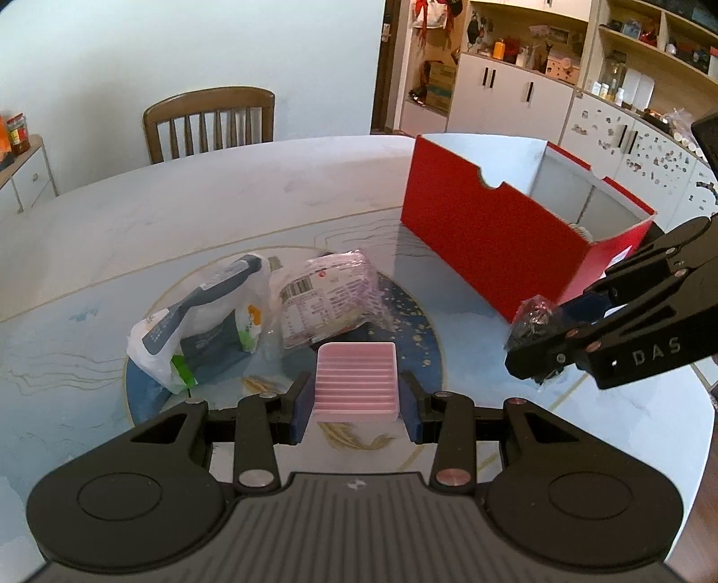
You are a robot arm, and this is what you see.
What's the depth to point 510,52? No need to be exact.
Answer:
around 1753 mm
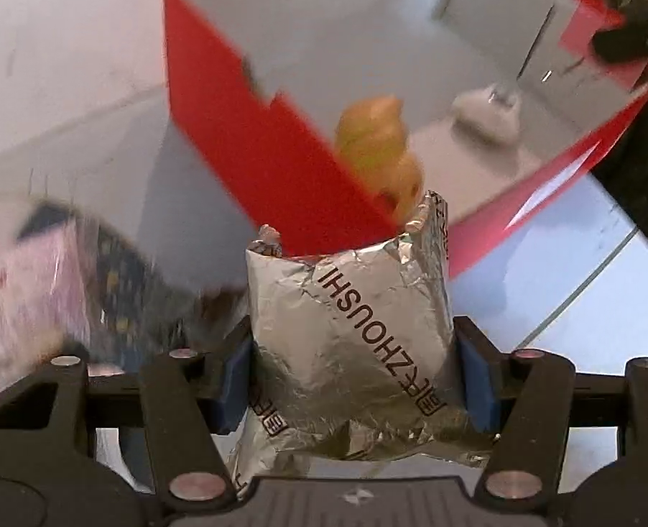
What's the depth to point 153,267? No need to be exact.
Answer:
around 287 mm
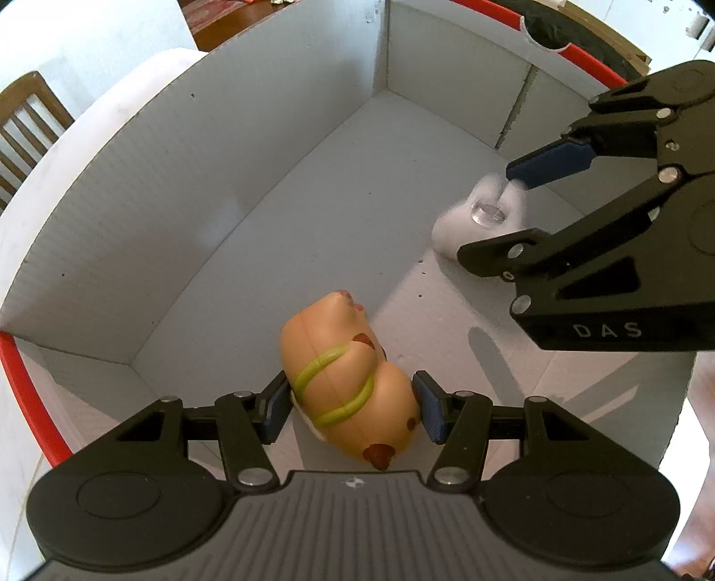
What's the depth to point 406,86? No need to be exact.
Answer:
around 217 mm
